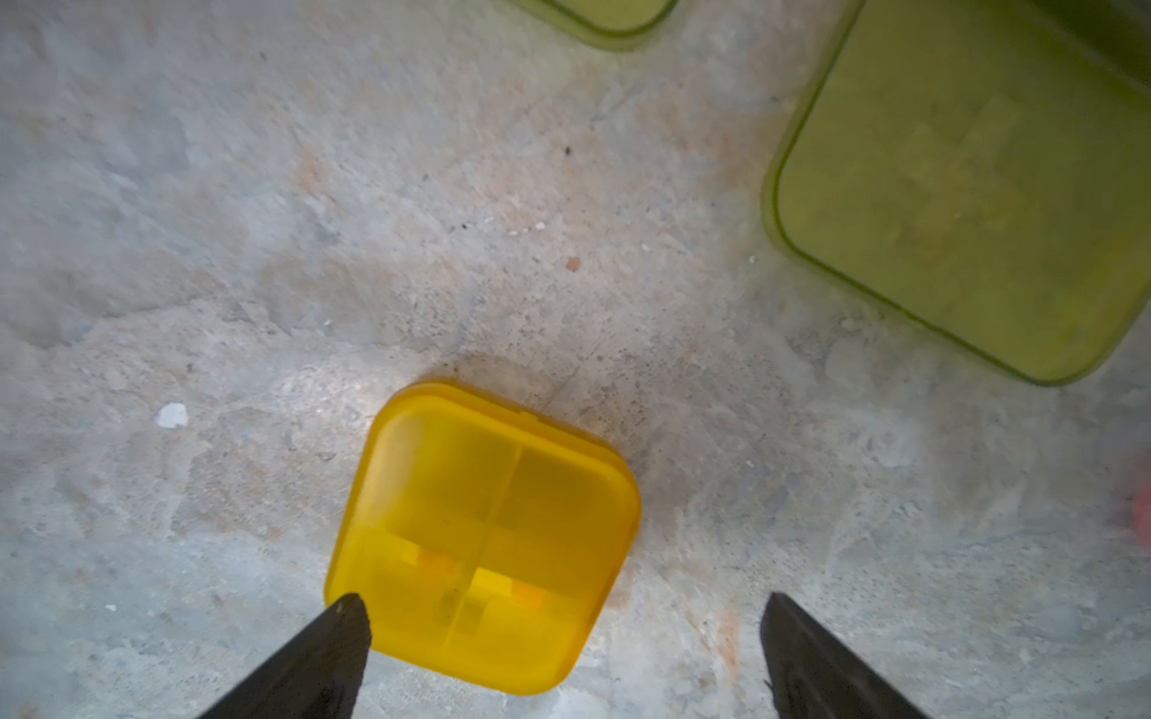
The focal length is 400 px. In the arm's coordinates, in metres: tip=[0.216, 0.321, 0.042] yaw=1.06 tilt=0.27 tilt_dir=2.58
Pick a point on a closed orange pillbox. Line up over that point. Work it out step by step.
Closed orange pillbox: pixel (487, 534)
Spot straight below the gripper: (559, 578)
Error right in the picture: about -0.018 m
Error up in the picture: about 0.012 m
Picture right, in the arm's axes = (cos(yaw), sin(yaw)) = (cos(1.06), sin(1.06)) = (0.489, 0.872)
Picture up, in the arm's axes = (-sin(yaw), cos(yaw)) = (-0.872, 0.489)
Move = error right * picture right + error up * picture up = -0.018 * (0.489, 0.872) + 0.012 * (-0.872, 0.489) = (-0.019, -0.010) m
Target = tip + move = (0.216, 0.321) + (-0.019, -0.010) = (0.197, 0.311) m
Distance to move = sqrt((-0.019)^2 + (-0.010)^2) = 0.021 m
Lined up to begin with (within 0.02 m)? 0.021 >= 0.02, so no
